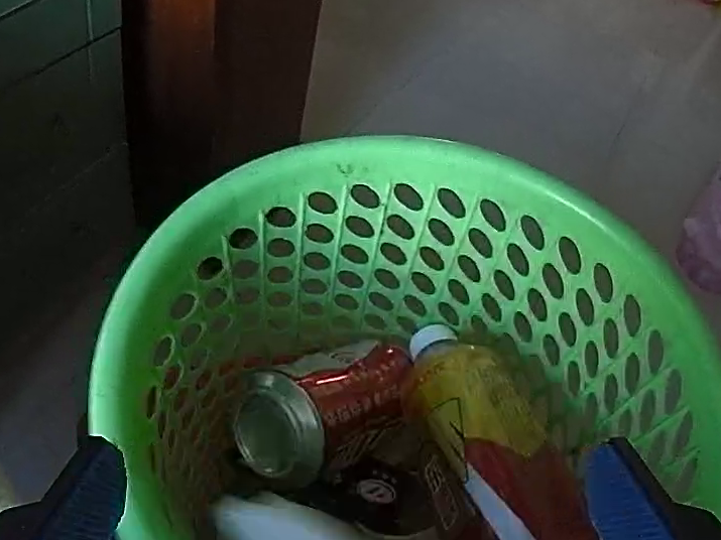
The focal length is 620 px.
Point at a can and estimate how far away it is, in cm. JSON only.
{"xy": [310, 416], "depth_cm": 29.1}
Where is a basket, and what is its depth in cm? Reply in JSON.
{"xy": [327, 244], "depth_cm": 32.3}
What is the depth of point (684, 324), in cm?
26.5
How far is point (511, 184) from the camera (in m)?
0.31
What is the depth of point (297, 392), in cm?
29.7
